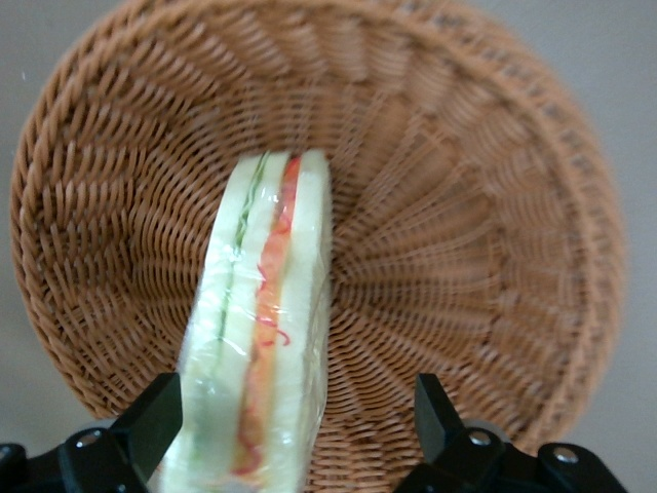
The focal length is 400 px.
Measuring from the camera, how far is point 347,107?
0.20 m

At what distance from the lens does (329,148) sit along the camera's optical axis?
0.20 metres

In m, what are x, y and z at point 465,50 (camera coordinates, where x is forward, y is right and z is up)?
(0.144, 0.049, 0.073)

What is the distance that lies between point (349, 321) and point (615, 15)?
0.655ft

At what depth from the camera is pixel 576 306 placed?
0.592 feet

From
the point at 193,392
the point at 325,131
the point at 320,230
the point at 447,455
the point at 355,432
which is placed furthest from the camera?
the point at 355,432

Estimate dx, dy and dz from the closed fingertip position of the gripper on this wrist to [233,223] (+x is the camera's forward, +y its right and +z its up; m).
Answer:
(0.008, -0.030, 0.065)

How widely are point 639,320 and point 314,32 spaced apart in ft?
0.77

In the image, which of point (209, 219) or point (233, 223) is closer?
point (233, 223)

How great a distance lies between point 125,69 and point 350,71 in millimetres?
98

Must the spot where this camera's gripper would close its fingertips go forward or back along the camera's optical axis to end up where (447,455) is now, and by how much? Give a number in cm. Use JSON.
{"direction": "back", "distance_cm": 6.7}

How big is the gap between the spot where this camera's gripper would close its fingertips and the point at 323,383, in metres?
0.02

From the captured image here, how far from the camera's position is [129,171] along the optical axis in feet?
0.71

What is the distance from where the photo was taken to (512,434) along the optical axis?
21.0 cm

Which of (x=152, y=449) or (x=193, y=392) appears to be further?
(x=193, y=392)

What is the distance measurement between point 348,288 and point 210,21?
0.484ft

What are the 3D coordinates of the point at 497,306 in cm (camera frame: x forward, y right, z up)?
(22.2, 9.3, -3.1)

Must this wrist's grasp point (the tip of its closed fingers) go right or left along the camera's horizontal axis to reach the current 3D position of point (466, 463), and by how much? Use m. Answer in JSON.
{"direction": "right", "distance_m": 0.044}

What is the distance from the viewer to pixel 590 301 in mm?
174

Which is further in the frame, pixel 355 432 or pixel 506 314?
pixel 355 432

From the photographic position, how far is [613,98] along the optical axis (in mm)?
192

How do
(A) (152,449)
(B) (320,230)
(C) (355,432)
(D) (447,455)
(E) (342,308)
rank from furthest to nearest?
(C) (355,432), (E) (342,308), (B) (320,230), (A) (152,449), (D) (447,455)

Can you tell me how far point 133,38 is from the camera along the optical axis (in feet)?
0.52

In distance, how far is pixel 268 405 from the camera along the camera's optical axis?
0.15 metres

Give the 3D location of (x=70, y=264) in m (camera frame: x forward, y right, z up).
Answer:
(0.217, -0.143, -0.007)

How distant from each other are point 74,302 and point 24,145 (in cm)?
9.0

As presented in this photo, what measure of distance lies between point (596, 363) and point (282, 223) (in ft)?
0.51
